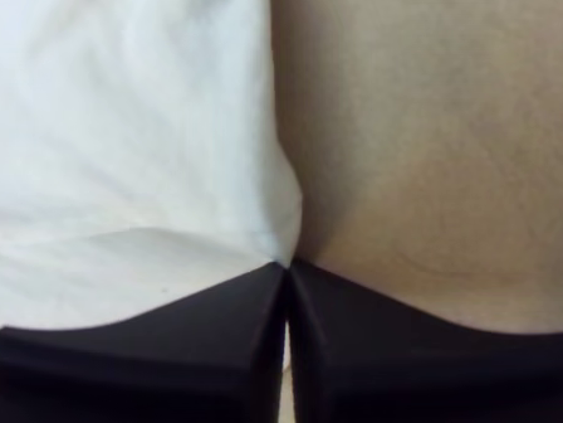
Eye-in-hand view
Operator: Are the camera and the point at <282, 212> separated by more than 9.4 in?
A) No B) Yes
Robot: A
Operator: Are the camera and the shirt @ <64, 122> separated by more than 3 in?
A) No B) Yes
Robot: B
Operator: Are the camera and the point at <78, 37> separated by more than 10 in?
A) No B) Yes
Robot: A
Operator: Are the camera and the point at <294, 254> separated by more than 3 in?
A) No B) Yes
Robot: B
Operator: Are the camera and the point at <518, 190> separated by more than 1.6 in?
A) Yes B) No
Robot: A
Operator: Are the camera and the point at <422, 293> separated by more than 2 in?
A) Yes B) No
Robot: A
